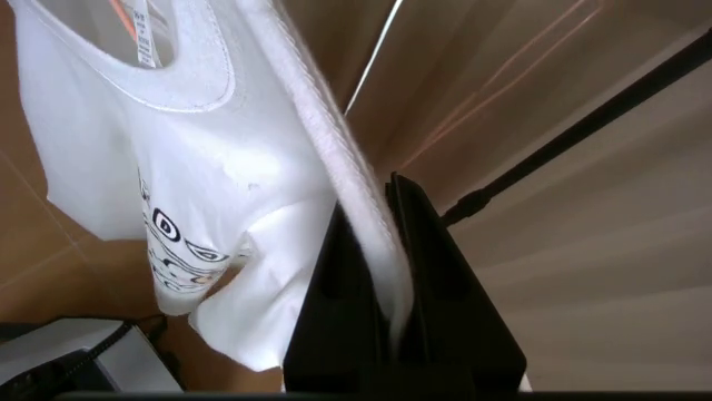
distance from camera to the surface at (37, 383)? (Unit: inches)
It's roughly 29.9 in from the lens.

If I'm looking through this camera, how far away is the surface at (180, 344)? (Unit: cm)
Somewhere near 107.0 cm.

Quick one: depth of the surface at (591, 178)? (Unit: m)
Depth: 0.685 m.

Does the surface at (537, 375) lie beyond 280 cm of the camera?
no

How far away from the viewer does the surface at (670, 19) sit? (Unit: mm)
It's 462 mm away.

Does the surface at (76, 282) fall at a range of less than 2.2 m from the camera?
yes

